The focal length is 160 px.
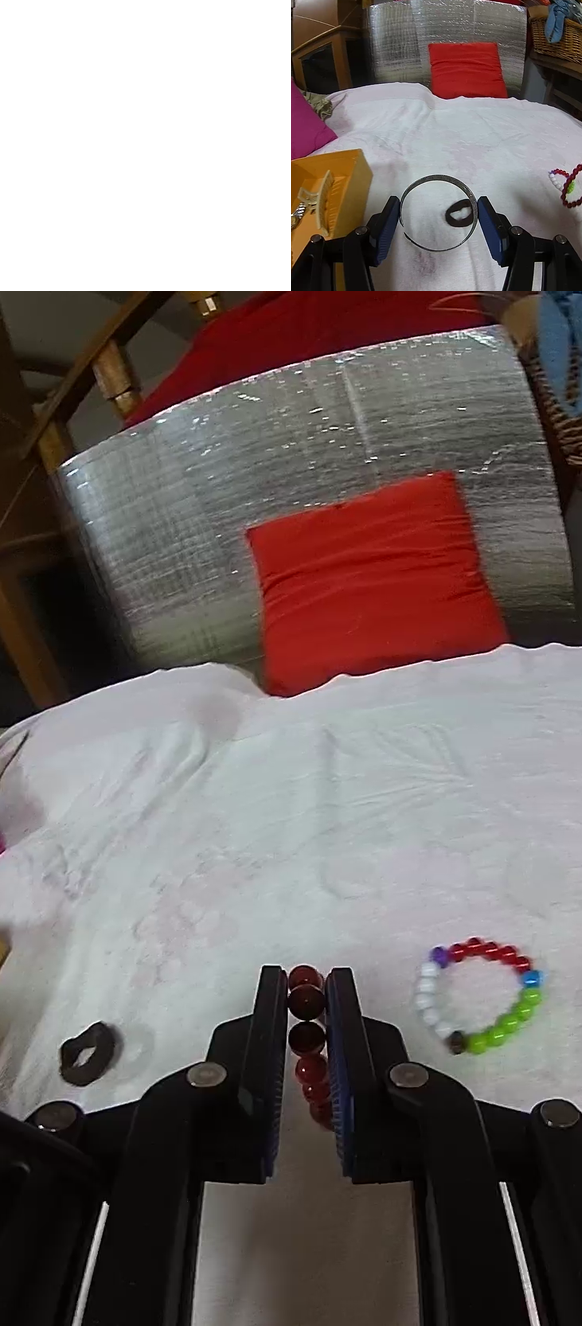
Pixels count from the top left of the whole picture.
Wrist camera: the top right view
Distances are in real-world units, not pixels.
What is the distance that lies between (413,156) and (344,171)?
14.7cm

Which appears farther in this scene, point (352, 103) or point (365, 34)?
point (365, 34)

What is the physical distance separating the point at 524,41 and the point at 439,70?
1.961 feet

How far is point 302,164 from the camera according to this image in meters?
0.259

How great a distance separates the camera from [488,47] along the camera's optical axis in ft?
2.596

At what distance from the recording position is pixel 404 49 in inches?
33.76

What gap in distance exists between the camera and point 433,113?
540 millimetres

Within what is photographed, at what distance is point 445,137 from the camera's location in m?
0.389

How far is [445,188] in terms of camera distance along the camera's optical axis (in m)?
0.261

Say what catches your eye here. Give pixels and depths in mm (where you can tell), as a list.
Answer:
- foil panel (447,38): 813 mm
- woven wicker basket (568,41)
- white bedspread (490,140): 366 mm

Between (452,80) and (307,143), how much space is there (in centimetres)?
68.8

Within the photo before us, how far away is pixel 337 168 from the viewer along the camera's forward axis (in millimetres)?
269

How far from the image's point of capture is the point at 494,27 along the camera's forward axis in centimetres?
74.4

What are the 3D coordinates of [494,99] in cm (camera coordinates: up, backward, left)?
(19.5, -63.5, -24.7)

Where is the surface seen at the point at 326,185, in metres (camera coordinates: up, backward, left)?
(-0.069, -0.240, 0.203)

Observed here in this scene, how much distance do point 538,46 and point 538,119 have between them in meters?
0.493

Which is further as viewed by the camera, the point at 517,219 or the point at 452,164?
the point at 452,164

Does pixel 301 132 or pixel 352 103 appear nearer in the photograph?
pixel 301 132
